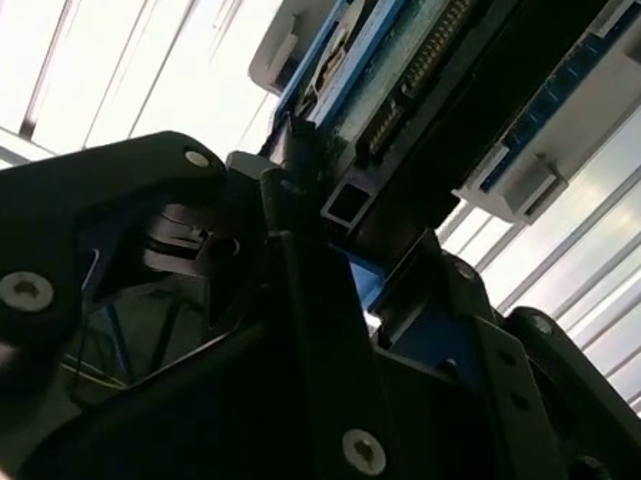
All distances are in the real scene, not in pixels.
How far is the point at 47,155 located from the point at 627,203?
393 millimetres

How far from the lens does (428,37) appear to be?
10.8 centimetres

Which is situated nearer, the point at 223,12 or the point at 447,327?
the point at 447,327

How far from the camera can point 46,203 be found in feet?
0.264

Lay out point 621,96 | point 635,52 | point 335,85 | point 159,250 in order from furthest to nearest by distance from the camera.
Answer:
point 621,96 > point 635,52 > point 335,85 > point 159,250

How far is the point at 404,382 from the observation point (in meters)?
0.089

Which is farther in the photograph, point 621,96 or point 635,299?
point 635,299

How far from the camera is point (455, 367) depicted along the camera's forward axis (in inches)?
3.97

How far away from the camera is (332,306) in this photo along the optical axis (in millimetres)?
86

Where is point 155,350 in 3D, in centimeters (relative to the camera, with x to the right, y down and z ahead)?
(-42.5, 28.5, 146.7)

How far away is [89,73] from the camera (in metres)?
0.342

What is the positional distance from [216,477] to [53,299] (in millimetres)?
28

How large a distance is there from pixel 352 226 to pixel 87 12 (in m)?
0.277

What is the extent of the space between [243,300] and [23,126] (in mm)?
331

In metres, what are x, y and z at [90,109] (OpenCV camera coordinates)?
(-0.147, -0.084, 0.355)

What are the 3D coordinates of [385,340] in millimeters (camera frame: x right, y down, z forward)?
(14, 22, 129)

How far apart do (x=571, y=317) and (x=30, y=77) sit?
420 mm

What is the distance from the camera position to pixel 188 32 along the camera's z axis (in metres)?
0.327

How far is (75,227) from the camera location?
3.15 inches

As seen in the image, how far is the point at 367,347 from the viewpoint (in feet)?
0.270

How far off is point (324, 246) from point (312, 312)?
0.019m

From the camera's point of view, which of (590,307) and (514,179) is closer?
(514,179)

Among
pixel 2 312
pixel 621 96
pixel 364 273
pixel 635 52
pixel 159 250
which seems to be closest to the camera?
pixel 2 312
